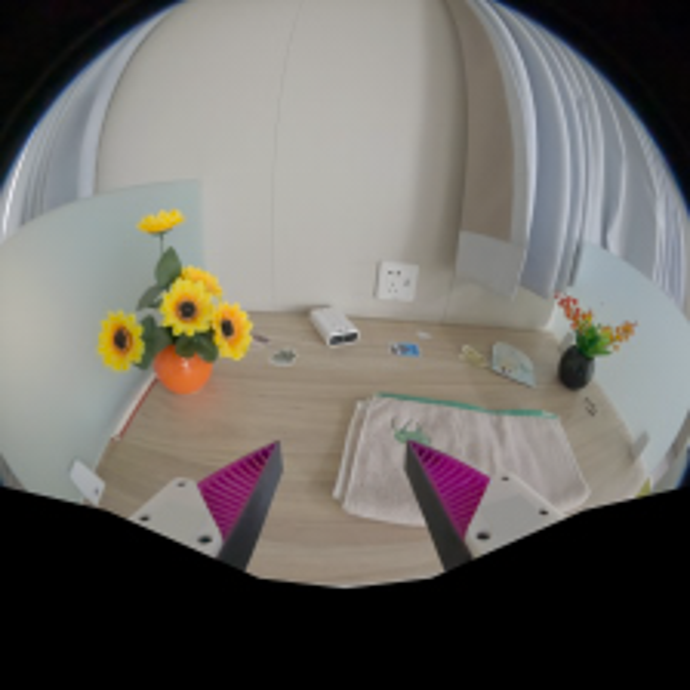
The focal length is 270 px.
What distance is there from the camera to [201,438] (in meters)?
0.309

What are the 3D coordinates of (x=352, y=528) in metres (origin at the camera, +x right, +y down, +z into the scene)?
(0.008, 0.194, 0.236)

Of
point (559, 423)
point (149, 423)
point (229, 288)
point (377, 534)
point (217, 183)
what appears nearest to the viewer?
point (377, 534)

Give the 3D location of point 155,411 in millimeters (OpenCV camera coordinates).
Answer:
(-293, 104, 330)

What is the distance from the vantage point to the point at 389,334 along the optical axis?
57.7cm

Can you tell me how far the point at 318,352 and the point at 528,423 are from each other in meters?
0.392

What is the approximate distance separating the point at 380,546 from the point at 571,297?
543 mm

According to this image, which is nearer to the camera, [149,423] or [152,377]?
[149,423]

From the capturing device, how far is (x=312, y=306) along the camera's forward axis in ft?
2.017

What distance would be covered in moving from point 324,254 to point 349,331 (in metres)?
0.175

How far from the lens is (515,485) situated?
8.4 centimetres

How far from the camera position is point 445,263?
0.565 meters

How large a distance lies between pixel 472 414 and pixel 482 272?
26.6 centimetres

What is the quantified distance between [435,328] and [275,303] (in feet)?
1.253

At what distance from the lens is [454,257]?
0.556m

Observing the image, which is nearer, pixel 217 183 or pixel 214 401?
pixel 214 401

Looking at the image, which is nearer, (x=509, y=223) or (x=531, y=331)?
(x=509, y=223)

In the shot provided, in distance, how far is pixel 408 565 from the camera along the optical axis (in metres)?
0.196

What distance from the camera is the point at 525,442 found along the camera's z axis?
0.312 m

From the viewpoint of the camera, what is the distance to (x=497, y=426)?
0.336 metres

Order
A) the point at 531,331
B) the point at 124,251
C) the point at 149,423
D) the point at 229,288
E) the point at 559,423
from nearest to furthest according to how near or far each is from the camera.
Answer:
1. the point at 124,251
2. the point at 149,423
3. the point at 559,423
4. the point at 229,288
5. the point at 531,331

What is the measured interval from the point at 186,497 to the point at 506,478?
0.134 meters

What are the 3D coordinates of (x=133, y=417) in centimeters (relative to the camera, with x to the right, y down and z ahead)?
(-32.8, 11.4, 30.7)
